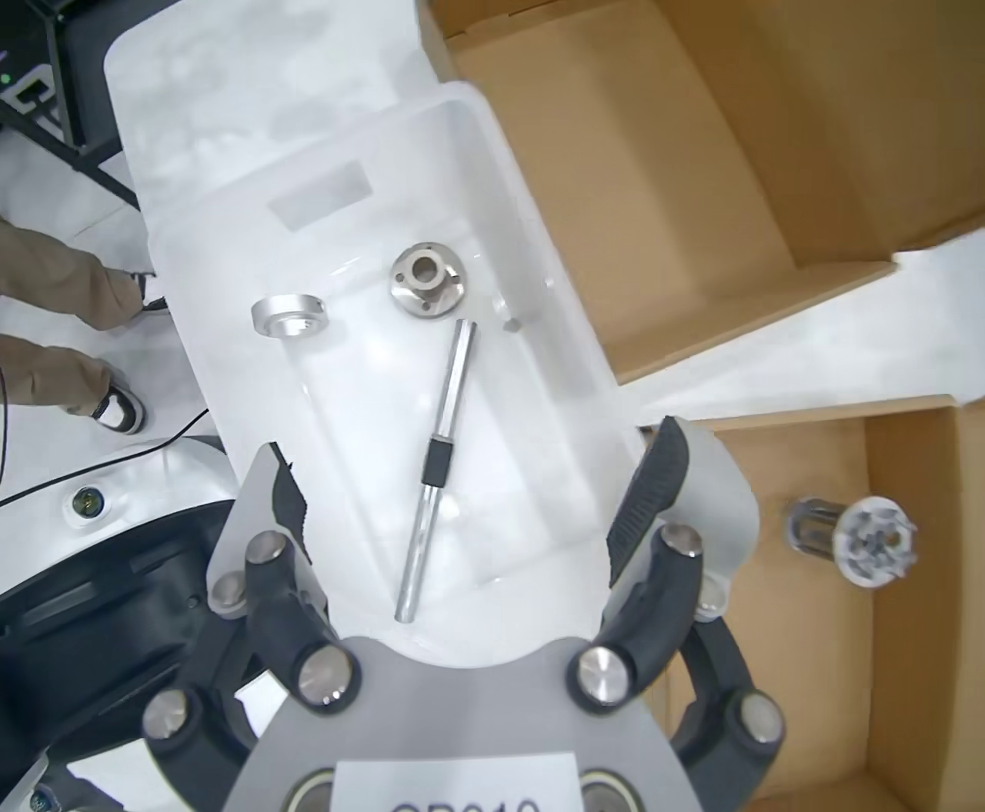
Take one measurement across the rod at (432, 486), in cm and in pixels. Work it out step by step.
Physical size: about 22.1 cm
Opposite edges: (406, 622), (465, 320)
Apparent size = sqrt((465 - 406)^2 + (622 - 320)^2) = 308 px
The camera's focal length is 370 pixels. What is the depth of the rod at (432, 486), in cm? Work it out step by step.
Distance from the camera = focal length * physical size / apparent size = 370 * 22.1 / 308 = 26.5 cm
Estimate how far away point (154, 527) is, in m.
0.54
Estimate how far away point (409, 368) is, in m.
0.28
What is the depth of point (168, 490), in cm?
53.1
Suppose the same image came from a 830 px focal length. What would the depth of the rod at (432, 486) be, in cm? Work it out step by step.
Distance from the camera = focal length * physical size / apparent size = 830 * 22.1 / 308 = 59.6 cm
